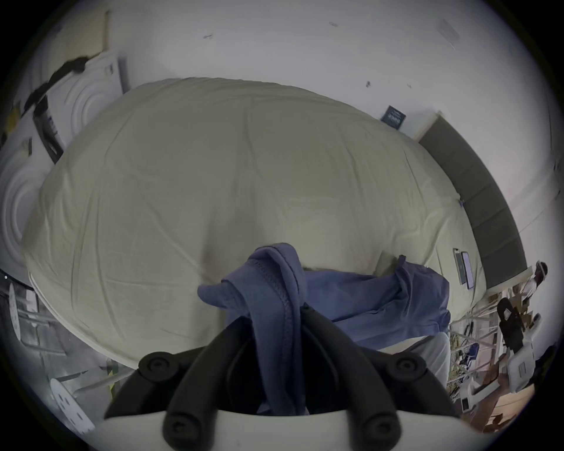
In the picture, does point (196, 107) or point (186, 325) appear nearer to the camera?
point (186, 325)

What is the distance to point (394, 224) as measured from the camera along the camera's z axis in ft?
1.17

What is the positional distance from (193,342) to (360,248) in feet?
1.04

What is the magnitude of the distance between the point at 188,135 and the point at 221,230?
0.921ft

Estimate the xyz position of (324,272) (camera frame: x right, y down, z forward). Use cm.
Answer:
(6.5, 7.3, 24.8)

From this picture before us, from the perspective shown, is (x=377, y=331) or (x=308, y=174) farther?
(x=308, y=174)

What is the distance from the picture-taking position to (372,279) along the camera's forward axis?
254mm

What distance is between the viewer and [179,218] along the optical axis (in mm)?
239

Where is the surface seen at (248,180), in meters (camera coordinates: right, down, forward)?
(-0.064, -0.087, 0.305)

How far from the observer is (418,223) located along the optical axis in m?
0.39

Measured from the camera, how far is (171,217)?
0.773 feet

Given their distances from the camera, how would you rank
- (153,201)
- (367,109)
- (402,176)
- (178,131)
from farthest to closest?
(367,109), (402,176), (178,131), (153,201)

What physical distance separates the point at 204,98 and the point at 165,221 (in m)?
0.51

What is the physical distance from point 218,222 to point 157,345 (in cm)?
21.2

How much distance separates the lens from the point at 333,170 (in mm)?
382

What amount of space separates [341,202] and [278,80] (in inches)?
35.76

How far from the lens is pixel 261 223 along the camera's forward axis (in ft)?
0.89

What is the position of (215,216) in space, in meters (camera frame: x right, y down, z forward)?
(-0.108, -0.016, 0.256)

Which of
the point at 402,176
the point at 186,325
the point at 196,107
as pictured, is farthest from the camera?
the point at 402,176

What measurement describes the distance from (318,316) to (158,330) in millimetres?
223

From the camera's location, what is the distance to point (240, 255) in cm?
23.8

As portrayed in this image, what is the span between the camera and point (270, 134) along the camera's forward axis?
390 mm

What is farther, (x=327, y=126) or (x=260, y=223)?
(x=327, y=126)
